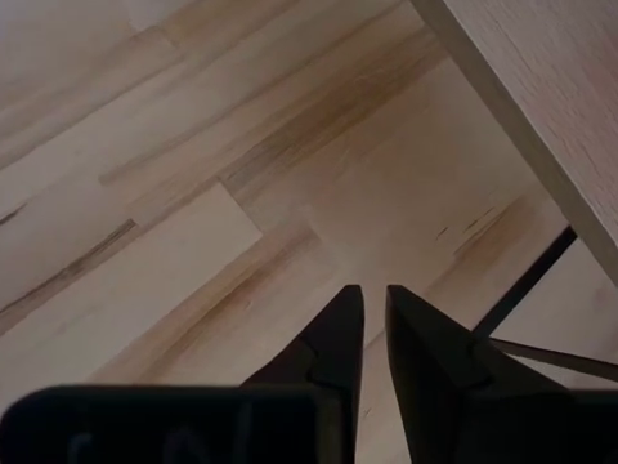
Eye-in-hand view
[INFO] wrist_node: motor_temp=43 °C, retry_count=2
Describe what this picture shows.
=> A dark gripper points at a dim wood-plank surface, with a pale board edge at the upper right and a thin black strip below it.
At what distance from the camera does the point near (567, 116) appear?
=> 5.1 inches
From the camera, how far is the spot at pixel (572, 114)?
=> 5.1 inches
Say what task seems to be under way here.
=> Unclear; nothing is being grasped
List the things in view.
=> Dark gripper, wood-plank surface, pale board, black strip, thin dark rod or cable
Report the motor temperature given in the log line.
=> 43 °C
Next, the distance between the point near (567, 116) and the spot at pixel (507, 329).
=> 7.6 inches
